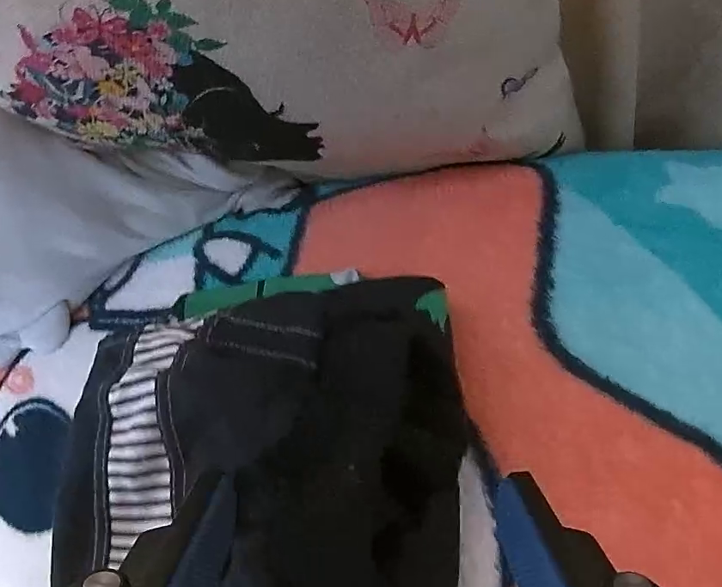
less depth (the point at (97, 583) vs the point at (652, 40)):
The point at (97, 583).
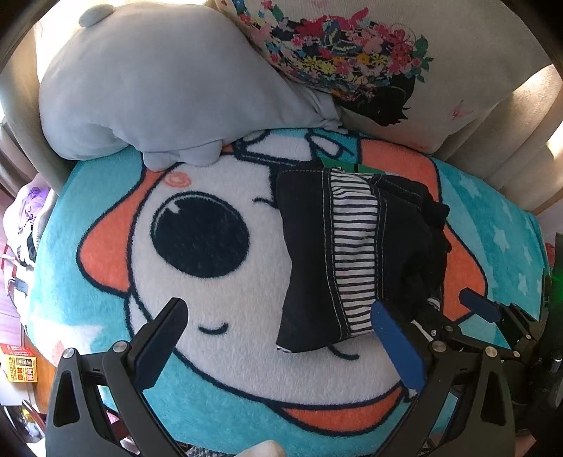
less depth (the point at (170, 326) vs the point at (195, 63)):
The point at (170, 326).
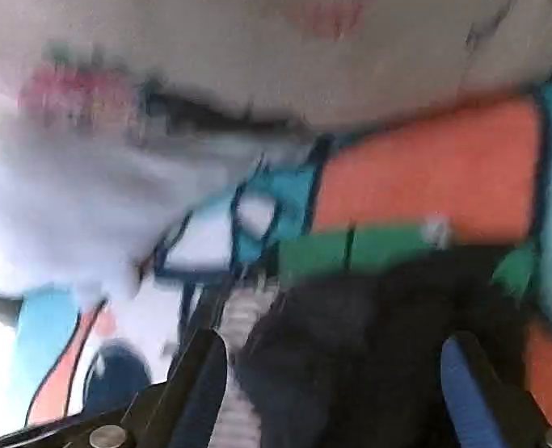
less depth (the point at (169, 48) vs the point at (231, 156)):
The point at (169, 48).
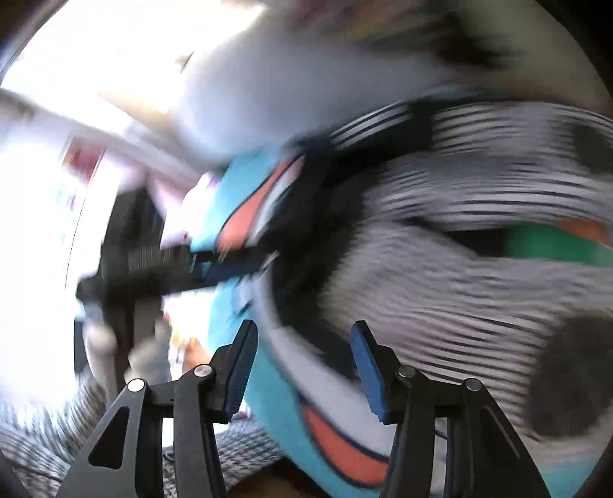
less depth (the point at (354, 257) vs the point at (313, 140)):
The point at (354, 257).
